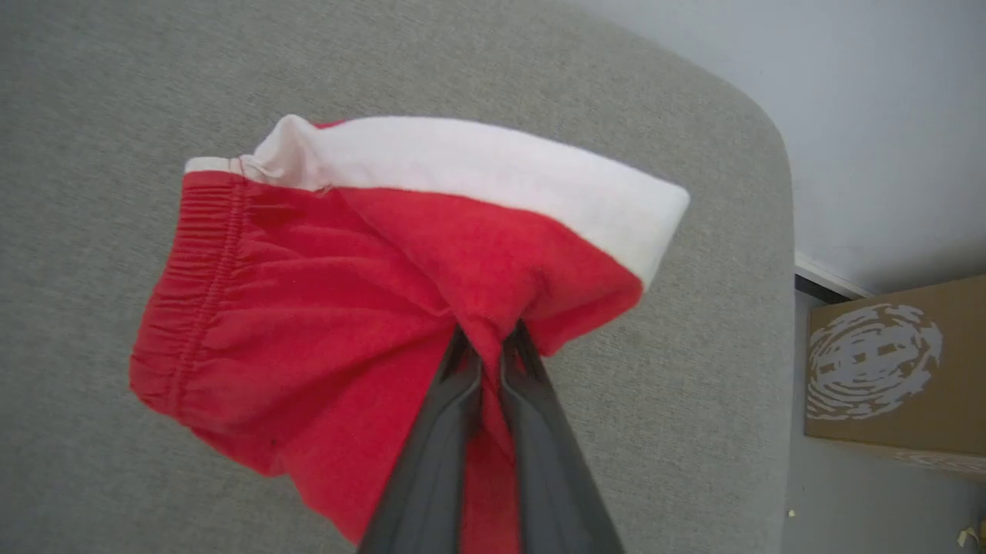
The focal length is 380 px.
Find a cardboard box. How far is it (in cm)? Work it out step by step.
Pixel: (885, 368)
Edge pixels: (894, 292), (894, 458)
Size in the image = 458 - 292 = 166 px
Real size ≈ 24.6 cm
Depth = focal length × real size / size in the image = 380 × 24.6 / 166 = 56.3 cm
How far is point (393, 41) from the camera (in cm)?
22.9
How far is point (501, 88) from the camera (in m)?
0.241
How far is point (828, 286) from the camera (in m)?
0.661
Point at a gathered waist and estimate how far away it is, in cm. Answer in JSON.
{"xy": [208, 261], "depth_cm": 14.1}
